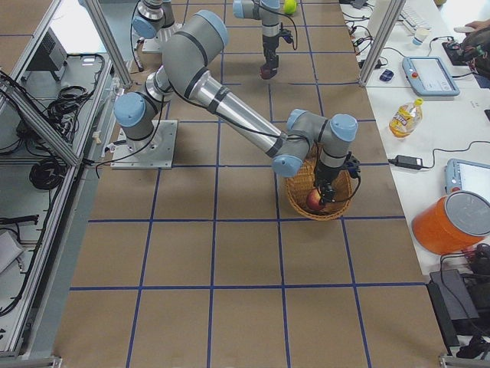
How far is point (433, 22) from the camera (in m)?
1.796
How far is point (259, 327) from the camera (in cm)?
88.7
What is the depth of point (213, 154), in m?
1.211
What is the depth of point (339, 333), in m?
0.876
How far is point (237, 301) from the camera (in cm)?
92.5
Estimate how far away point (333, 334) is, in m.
0.873
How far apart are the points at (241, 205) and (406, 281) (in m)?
0.622
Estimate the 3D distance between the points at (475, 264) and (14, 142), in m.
2.776
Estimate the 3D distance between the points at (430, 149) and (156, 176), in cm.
124.0
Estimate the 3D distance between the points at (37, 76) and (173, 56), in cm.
239.7
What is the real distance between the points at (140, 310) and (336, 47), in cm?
156.1
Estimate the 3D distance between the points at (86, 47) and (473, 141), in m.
3.240
